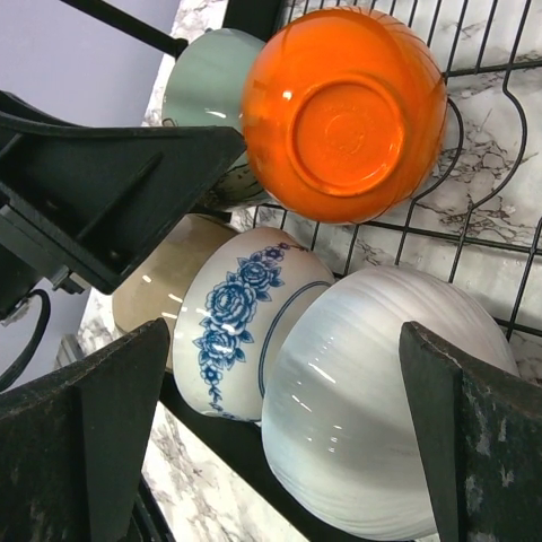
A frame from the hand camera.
How far is the beige bowl @ x=153, y=293 laterally from where the fingertips are? Round it.
Left 8 centimetres.

Looking at the gripper, is the orange bowl @ x=343, y=98 off to its left or its right?
Right.

Left/right offset of the white bowl @ x=338, y=434 with respect to the end effector? Round it.
Right 2 centimetres.

how far till the fingertips are even with the beige bowl @ x=153, y=293
Round it.
8 centimetres.

